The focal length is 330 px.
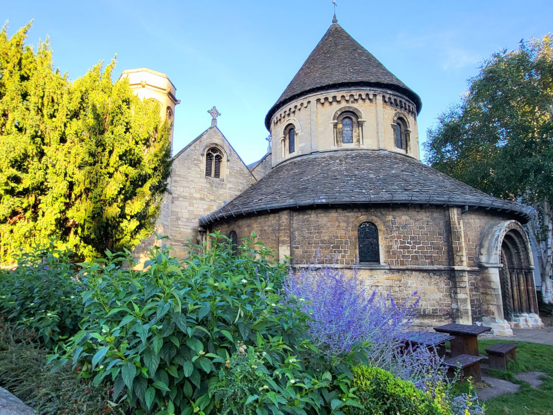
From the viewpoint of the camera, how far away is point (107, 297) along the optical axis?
3114 millimetres

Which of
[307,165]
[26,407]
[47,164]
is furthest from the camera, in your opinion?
[307,165]

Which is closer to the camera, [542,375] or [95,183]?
[542,375]

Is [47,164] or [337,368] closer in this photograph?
[337,368]

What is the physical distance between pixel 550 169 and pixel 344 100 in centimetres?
1078

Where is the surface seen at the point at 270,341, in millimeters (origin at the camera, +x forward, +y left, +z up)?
(2805, 54, -1144)

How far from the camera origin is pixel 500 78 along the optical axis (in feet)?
66.4

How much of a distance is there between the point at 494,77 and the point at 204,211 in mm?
19752

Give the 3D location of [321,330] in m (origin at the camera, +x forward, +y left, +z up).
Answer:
(3.32, -0.45, -1.25)

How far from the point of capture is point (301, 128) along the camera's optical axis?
52.4ft

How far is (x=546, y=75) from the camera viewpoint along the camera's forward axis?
18.6m

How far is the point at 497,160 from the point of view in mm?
18901

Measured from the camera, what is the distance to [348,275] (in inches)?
409

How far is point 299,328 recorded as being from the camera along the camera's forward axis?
3125 millimetres

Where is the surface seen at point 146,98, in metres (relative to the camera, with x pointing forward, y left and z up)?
(16.16, 6.40, 5.39)

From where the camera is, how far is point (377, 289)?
10374 mm

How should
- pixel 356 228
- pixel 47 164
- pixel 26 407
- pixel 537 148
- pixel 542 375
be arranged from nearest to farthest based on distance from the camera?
pixel 26 407 → pixel 542 375 → pixel 47 164 → pixel 356 228 → pixel 537 148

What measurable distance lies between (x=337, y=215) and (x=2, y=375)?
9.09 m

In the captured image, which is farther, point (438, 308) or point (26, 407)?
point (438, 308)

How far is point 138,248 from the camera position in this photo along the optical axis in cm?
1344

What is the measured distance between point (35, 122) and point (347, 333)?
10.1 metres

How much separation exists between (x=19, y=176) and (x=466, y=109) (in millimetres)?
26289

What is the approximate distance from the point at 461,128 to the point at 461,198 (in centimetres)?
1571
